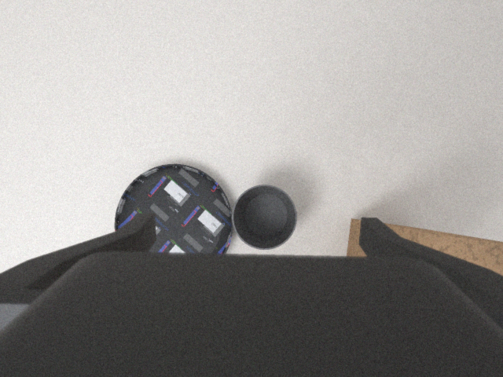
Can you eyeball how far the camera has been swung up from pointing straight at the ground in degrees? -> 5
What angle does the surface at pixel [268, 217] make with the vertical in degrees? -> 90
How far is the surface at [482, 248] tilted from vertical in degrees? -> 90
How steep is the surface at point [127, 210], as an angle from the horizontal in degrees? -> 30
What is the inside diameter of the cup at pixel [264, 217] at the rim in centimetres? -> 5.8
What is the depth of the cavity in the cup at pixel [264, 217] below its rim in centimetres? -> 5.9
